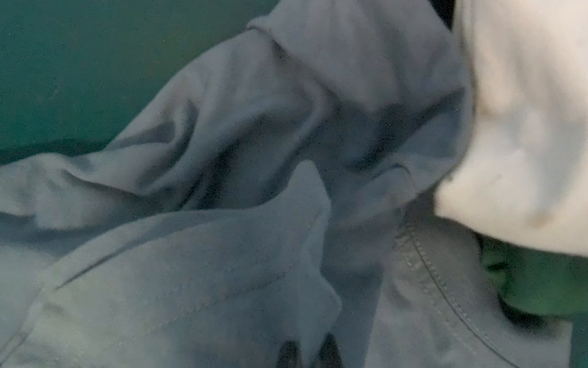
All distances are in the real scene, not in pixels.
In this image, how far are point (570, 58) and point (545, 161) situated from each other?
0.028 m

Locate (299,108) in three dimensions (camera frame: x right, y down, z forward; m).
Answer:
(0.002, -0.033, 0.174)

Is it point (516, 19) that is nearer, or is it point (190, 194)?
point (516, 19)

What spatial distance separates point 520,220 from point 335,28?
0.096 m

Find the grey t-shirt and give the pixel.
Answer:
(158, 298)

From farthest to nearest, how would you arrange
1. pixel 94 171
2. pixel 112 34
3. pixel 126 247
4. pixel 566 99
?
pixel 112 34
pixel 94 171
pixel 126 247
pixel 566 99

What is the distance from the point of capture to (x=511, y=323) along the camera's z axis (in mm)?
174

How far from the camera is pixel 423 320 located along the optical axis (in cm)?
17.7

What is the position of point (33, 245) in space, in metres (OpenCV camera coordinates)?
(-0.110, 0.023, 0.165)

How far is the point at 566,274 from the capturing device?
14.3 centimetres

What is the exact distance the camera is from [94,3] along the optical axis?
19.1cm

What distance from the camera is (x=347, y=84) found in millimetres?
163

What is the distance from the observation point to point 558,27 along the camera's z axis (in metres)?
0.107

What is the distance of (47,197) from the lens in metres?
0.172

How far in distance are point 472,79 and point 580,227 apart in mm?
53

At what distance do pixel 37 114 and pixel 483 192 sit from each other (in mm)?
200

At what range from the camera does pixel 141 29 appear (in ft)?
0.624
